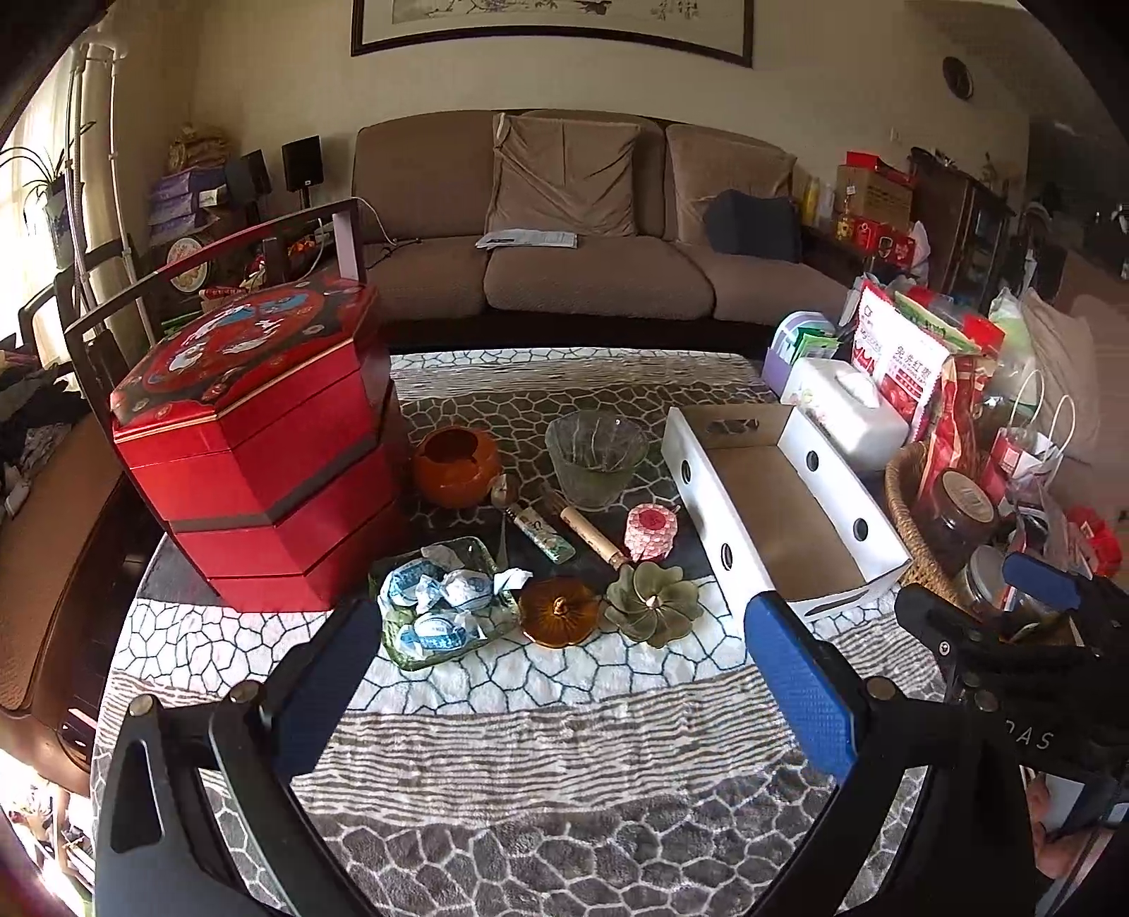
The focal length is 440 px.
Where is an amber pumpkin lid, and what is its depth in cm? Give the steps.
Location: (562, 611)
Opposite edges: (520, 618), (600, 604)
Apparent span = √((600 − 520)² + (618 − 604)²) = 81 px
True span ≈ 6.5 cm
Depth = focal length × true span ÷ apparent span = 440 × 6.5 ÷ 81 = 35.3 cm
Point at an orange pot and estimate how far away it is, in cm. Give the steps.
Location: (456, 466)
Opposite edges: (412, 468), (502, 468)
Apparent span = 502 − 412 = 90 px
True span ≈ 8.9 cm
Depth = focal length × true span ÷ apparent span = 440 × 8.9 ÷ 90 = 43.5 cm
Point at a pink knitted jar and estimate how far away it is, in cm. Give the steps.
Location: (651, 531)
Opposite edges: (650, 503), (650, 560)
Apparent span = 560 − 503 = 57 px
True span ≈ 5.1 cm
Depth = focal length × true span ÷ apparent span = 440 × 5.1 ÷ 57 = 39.4 cm
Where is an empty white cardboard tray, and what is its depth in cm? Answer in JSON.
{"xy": [696, 466], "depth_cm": 41.0}
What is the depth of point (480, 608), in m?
0.325
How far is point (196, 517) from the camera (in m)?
0.232
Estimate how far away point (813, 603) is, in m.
0.293
